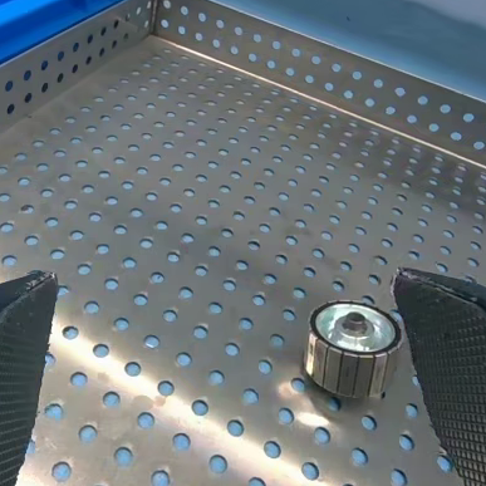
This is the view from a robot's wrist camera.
**Quick one: is the metal roller @ (356,339) under 2 centimeters wide? Write 1 for yes and 0 for no.**
0

**How far into the scene is the metal roller @ (356,339), counting from the camera?**
20.5 centimeters.

